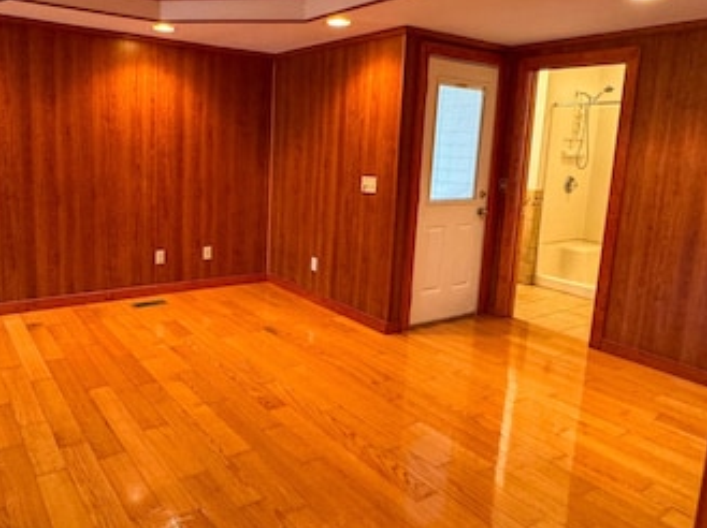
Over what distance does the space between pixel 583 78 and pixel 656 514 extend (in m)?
4.99

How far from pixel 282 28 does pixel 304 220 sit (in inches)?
65.5

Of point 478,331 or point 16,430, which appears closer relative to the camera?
point 16,430

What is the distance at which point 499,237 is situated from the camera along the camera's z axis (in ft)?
15.4

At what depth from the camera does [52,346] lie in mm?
3446

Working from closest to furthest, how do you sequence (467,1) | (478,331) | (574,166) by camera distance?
(467,1) < (478,331) < (574,166)

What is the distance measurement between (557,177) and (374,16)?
364 centimetres

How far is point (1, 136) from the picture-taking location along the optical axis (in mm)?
3689

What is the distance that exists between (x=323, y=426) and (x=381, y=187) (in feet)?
6.19

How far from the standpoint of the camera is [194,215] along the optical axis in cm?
482

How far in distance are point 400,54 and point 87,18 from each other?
7.26 ft

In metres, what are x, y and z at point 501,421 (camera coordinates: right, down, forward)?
(0.73, 0.80, 3.00)

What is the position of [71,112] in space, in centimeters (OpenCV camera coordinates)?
(-220, -118, 397)

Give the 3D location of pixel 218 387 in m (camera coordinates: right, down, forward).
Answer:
(-0.79, 0.69, 3.08)

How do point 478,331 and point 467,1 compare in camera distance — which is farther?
point 478,331

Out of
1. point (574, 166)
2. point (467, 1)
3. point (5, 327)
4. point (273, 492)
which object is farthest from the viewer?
point (574, 166)

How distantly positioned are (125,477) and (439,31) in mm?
3316

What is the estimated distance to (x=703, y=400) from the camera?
3.47 metres

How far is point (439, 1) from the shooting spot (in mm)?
2990

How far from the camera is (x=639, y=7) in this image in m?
3.12

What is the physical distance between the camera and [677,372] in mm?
3756

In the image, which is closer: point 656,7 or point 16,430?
point 16,430

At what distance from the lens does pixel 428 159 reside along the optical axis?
160 inches
